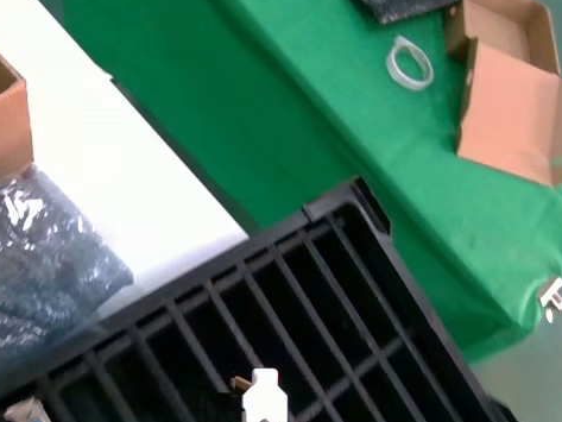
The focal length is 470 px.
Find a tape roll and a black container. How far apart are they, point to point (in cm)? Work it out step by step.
Tape roll: at (399, 45), depth ≈ 81.3 cm
Black container: at (315, 301), depth ≈ 47.1 cm
Difference across the image ≈ 48.2 cm
Depth difference = 81.3 − 47.1 = 34.2 cm
Distance = √(difference across the image² + depth difference²) = √(48.2² + 34.2²) = 59.1 cm
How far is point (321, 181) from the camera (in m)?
0.829
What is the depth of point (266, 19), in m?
0.726
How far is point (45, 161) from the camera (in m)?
0.525
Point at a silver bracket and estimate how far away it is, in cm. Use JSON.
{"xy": [550, 296], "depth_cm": 79.6}
